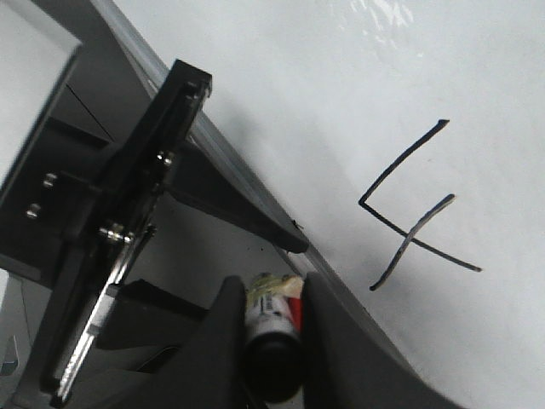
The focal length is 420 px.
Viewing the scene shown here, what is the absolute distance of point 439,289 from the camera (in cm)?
21.7

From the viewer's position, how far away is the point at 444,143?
8.02 inches

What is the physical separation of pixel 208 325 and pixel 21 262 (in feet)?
0.369

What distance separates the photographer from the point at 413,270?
0.225 meters

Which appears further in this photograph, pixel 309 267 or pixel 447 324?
pixel 309 267

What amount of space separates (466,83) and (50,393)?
215 millimetres

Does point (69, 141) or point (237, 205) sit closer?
point (69, 141)

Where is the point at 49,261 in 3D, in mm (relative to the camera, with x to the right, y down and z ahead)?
(-86, 25, 160)

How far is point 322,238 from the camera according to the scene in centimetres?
26.1

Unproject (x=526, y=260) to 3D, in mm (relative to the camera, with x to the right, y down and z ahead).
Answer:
(112, 29, 188)

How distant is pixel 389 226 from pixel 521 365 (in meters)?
0.088

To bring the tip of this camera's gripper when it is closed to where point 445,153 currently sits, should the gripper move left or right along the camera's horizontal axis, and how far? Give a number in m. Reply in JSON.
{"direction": "right", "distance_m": 0.082}

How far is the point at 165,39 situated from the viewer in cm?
33.8

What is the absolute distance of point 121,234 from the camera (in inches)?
6.71

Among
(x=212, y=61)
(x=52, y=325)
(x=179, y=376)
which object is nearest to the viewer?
(x=179, y=376)

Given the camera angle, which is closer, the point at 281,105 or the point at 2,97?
the point at 2,97

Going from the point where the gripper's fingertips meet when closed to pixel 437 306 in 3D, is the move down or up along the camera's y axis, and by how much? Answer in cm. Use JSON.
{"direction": "down", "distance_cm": 2.6}

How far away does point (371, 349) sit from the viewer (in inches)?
3.01

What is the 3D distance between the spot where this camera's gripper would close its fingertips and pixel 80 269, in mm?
82

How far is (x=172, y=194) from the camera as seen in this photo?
17.8 cm

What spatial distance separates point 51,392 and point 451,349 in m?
0.185

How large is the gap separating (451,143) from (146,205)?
145 millimetres

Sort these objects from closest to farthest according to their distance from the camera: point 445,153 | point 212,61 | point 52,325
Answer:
point 52,325 → point 445,153 → point 212,61

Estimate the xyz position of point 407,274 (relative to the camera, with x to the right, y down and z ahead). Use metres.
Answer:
(0.071, 0.043, 0.227)

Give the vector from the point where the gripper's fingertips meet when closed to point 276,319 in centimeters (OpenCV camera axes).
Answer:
(-0.1, -0.1, -1.3)

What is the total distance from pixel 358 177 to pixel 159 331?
13.3 centimetres

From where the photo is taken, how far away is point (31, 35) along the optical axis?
3.90 inches
